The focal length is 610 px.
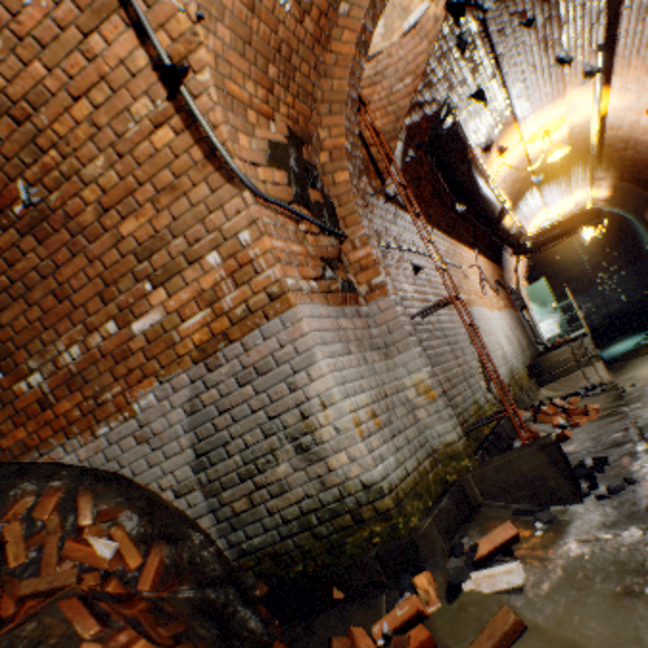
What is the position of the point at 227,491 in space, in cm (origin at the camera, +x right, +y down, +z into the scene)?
(-64, 115, 408)

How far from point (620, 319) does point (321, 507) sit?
25.1 metres

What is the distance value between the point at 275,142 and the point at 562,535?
321 cm

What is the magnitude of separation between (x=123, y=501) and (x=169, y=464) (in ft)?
1.24

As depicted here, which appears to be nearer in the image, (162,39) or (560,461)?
(162,39)

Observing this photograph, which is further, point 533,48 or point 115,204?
point 533,48

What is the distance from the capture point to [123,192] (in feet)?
13.5

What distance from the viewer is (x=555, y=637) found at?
8.31 ft

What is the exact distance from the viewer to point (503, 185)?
13.1m

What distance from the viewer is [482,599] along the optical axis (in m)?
3.00

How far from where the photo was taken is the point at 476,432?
20.8ft

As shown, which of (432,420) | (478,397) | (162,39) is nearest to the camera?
(162,39)

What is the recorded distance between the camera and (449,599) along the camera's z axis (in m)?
3.12

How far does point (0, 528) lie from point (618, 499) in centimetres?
419

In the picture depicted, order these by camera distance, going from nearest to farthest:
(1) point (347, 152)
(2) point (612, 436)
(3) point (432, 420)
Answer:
(3) point (432, 420), (1) point (347, 152), (2) point (612, 436)

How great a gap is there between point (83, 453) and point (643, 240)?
23.5 m

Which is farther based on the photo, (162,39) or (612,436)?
(612,436)

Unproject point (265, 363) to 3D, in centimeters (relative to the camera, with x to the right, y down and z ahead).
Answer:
(-36, 27, 394)

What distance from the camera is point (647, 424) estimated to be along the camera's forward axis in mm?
6684

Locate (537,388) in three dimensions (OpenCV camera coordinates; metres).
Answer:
(4.34, 1.33, 12.04)

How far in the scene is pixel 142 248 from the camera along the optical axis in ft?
13.7

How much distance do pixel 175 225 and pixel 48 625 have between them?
241 centimetres

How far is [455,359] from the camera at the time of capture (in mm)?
7094
